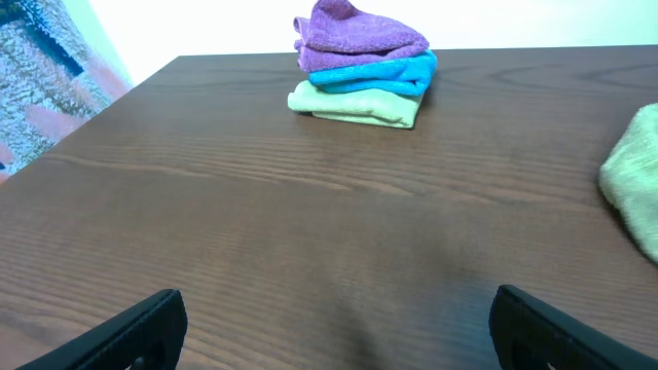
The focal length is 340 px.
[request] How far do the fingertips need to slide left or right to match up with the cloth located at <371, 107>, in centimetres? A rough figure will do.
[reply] Right by 5 centimetres
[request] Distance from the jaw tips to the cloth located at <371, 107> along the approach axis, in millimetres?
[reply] 314 millimetres
